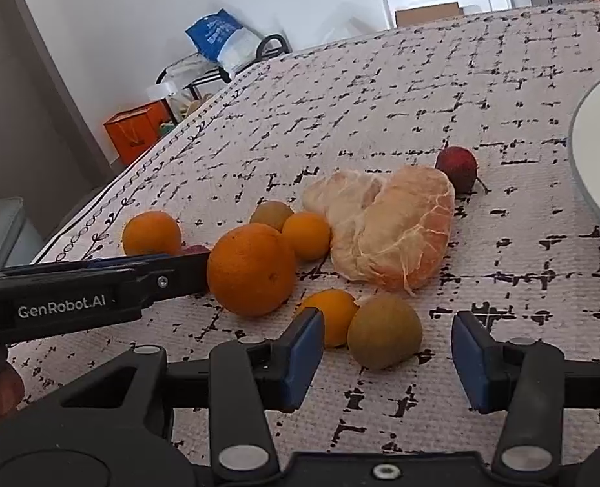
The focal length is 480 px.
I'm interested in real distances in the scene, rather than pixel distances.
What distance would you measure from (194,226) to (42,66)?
2.571 metres

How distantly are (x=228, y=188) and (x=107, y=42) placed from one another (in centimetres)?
242.0

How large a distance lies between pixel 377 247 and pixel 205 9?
6.863 feet

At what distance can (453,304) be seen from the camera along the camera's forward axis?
7.23 inches

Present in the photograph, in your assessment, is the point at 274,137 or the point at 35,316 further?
the point at 274,137

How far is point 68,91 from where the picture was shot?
2.446 meters

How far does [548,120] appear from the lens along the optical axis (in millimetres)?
247

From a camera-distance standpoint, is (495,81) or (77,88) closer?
(495,81)

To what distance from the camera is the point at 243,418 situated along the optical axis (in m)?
0.071

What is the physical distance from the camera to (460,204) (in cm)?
22.8

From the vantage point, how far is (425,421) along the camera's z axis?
0.151m

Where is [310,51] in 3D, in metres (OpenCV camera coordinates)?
(0.007, -0.231, 0.553)

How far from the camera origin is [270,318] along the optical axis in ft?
0.730

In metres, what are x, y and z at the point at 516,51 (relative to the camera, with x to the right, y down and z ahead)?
(0.168, -0.152, 0.333)

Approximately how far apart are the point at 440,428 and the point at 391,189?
0.344 ft

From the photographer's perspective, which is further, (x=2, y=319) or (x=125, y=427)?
(x=2, y=319)

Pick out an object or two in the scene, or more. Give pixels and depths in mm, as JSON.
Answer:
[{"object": "brown kiwi", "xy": [384, 329], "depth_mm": 166}]

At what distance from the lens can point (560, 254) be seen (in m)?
0.176
